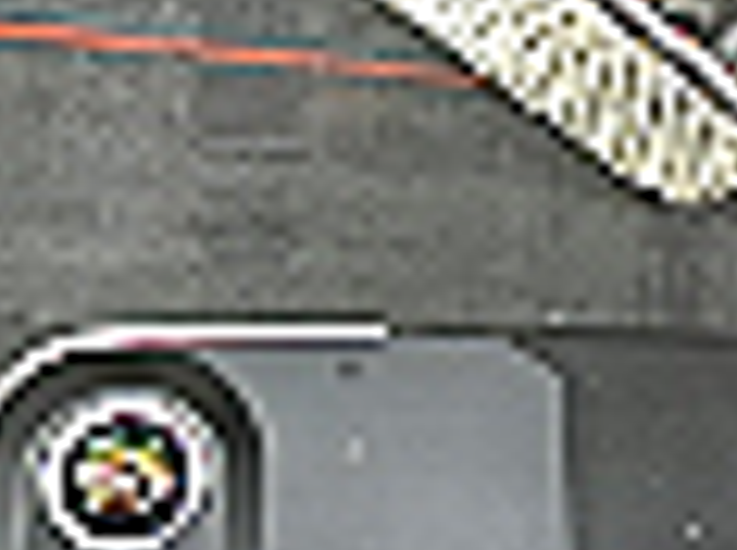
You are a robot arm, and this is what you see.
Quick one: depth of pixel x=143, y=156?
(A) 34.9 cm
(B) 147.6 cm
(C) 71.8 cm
C

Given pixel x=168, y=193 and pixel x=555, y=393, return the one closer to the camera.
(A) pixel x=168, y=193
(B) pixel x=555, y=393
B

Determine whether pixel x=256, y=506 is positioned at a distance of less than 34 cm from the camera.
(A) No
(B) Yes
A

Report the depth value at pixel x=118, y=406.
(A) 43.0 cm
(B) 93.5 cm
A

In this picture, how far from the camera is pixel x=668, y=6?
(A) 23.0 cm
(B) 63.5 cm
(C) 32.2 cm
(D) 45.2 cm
B

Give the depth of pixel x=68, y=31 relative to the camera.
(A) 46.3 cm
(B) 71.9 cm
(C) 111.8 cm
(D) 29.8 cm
B

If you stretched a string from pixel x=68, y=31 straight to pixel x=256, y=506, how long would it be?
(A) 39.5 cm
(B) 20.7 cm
A

